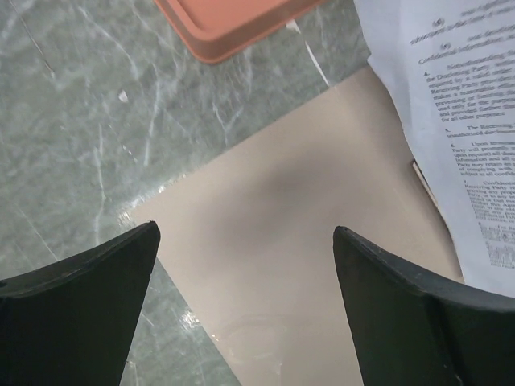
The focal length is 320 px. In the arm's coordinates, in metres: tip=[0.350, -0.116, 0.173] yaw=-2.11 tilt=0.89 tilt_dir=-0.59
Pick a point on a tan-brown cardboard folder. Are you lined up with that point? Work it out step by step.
Tan-brown cardboard folder: pixel (247, 224)
Where the gripper would land if lowered vertically: (240, 213)
Offset right in the image ~ 0.007 m
Offset up in the image ~ -0.011 m
Image right, in the arm's axes = (cos(yaw), sin(yaw)) = (cos(-2.11), sin(-2.11)) = (-0.513, -0.858)
Image up, in the arm's axes = (-sin(yaw), cos(yaw)) = (0.858, -0.513)
Move = offset right * image right + offset up * image up = 0.007 * (-0.513, -0.858) + (-0.011) * (0.858, -0.513) = (-0.013, 0.000) m
Goal = tip + move = (0.350, -0.116) + (-0.013, 0.000) = (0.337, -0.116) m
Length of the move = sqrt((-0.013)**2 + 0.000**2) = 0.013 m
Lined up (within 0.02 m)? 0.013 < 0.02, so yes
